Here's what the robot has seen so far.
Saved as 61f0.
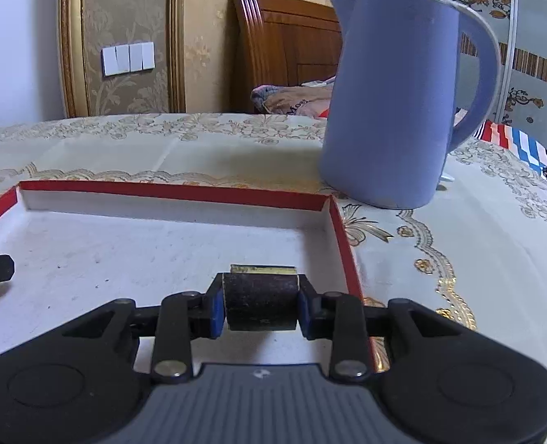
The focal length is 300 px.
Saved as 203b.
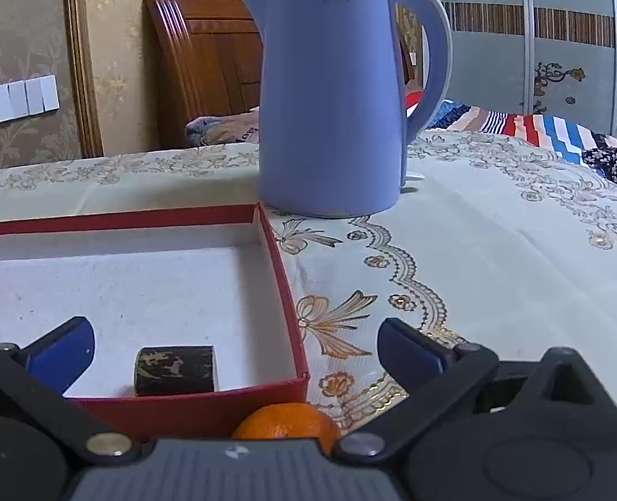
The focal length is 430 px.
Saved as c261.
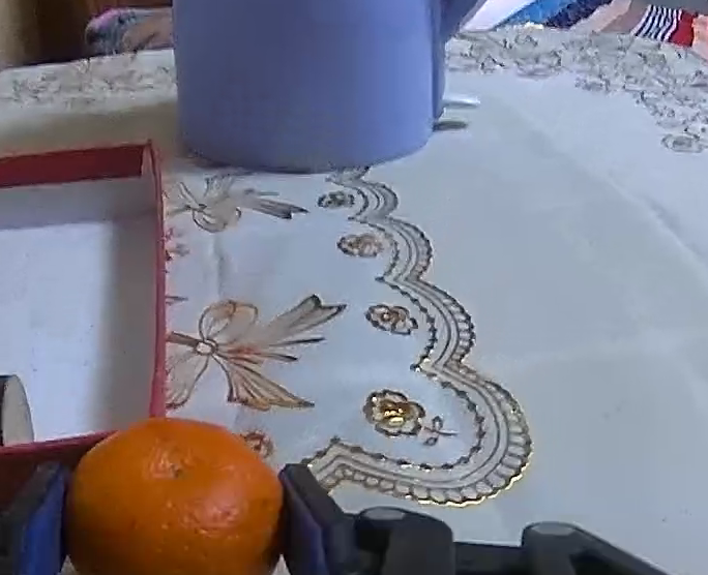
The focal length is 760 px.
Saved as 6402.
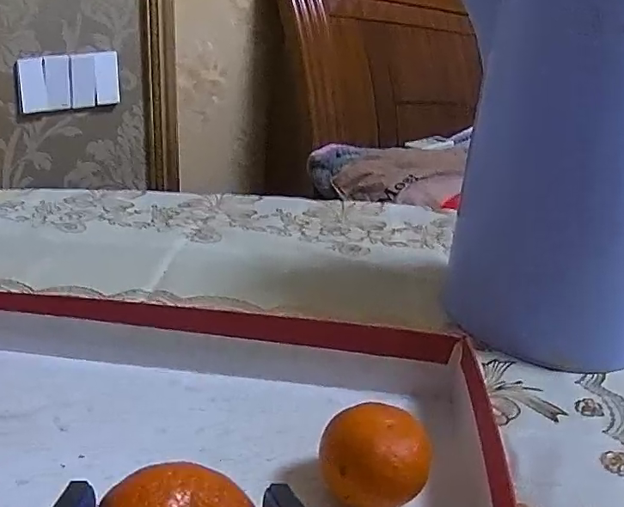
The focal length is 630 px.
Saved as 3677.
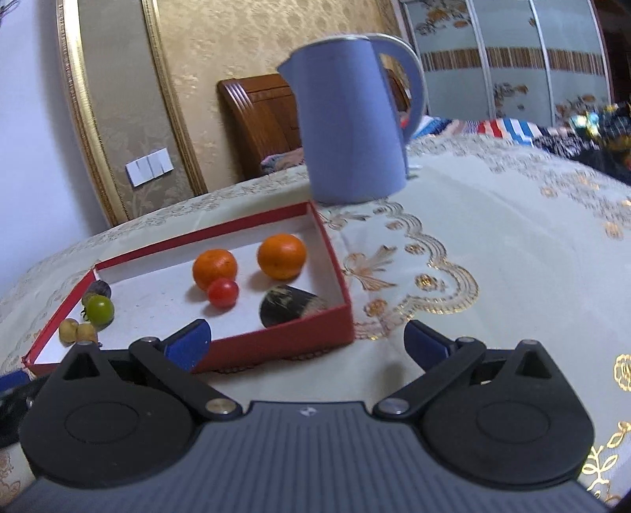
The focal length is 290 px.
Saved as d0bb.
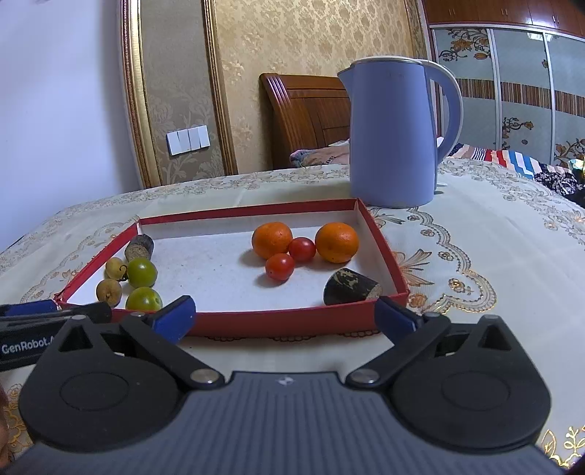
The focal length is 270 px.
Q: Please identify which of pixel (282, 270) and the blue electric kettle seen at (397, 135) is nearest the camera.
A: pixel (282, 270)
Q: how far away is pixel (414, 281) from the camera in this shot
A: 0.228 metres
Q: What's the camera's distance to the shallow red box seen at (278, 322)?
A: 0.179 metres
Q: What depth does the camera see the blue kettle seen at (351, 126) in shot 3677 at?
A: 0.359 metres
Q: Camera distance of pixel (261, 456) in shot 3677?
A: 0.042 metres
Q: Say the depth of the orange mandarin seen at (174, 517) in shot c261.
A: 0.115 metres
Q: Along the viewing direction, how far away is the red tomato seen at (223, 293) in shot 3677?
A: 0.237 metres
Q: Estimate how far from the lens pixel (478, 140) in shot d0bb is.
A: 2.655 metres
